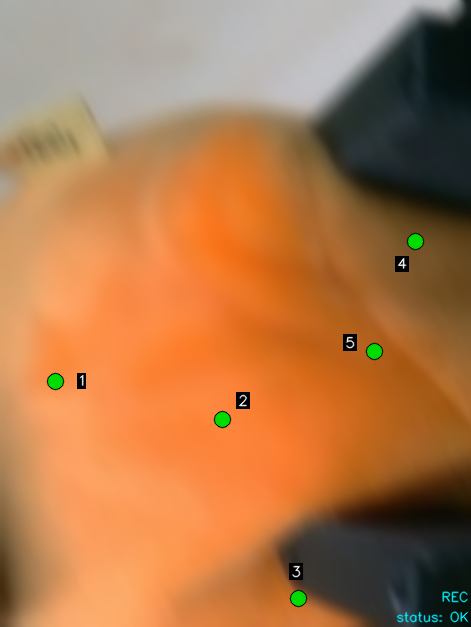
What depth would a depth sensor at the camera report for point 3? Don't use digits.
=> Nine centimetres
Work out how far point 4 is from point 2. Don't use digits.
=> Three centimetres
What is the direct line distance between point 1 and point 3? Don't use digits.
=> Four centimetres
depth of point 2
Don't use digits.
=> Nine centimetres
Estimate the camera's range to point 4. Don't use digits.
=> Nine centimetres
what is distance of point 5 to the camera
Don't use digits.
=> Nine centimetres
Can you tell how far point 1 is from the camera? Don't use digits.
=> Nine centimetres
